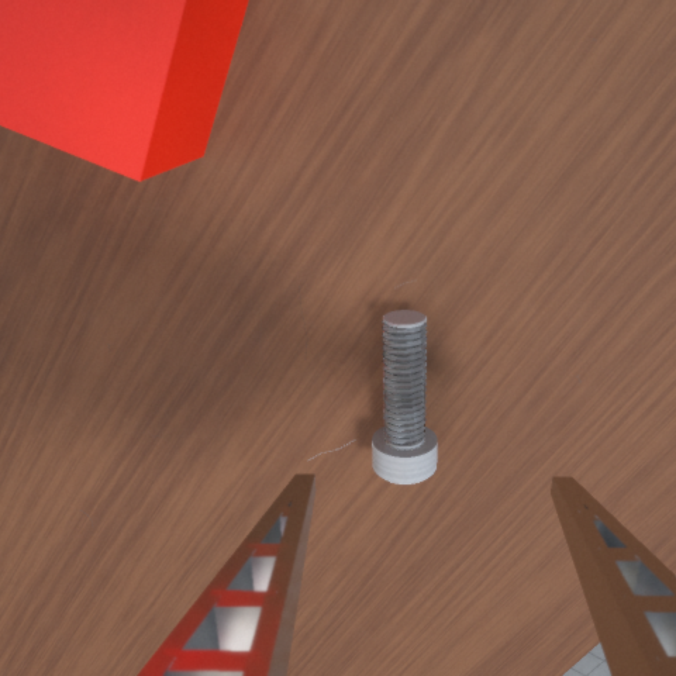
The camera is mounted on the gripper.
gripper pushed 2 cm where it points... still short of the bolt? (Y/N)
Y
How far laterally do the gripper fingers have to travel to be aligned with the cube?
left: 6.3 cm
How far to the left or right of where the gripper is pointing is the bolt?
left: 0.6 cm
Is the surface at (321, 34) on the gripper's line, within 4 cm? (Y/N)
N
After going 11 cm forward, am I still short of the surface at (321, 34)? (Y/N)
N
The surface at (614, 217) closer than 18 cm to the fingertips? (Y/N)
Y
